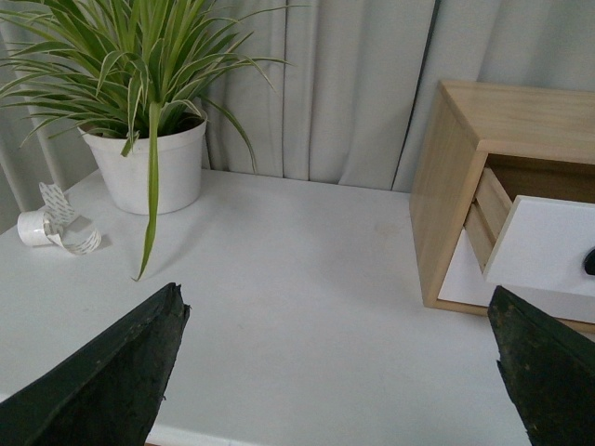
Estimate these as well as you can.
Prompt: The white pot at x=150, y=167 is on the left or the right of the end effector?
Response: Left.

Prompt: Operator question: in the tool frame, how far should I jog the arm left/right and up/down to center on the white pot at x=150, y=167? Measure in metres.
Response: 0.180 metres left and 0.086 metres down.

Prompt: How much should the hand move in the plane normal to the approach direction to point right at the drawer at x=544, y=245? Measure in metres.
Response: 0.175 metres right and 0.082 metres down.

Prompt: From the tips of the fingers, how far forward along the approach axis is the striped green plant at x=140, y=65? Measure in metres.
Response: 0.320 metres.

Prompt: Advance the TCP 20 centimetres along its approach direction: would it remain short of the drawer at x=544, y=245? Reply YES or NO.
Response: NO.

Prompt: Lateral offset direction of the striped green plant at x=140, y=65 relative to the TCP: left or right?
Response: Left.

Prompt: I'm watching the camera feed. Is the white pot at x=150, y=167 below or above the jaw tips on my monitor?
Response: Above.

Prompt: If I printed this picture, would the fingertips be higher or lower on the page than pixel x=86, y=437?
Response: Higher.

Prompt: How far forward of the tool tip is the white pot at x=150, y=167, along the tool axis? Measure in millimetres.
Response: 327 millimetres.

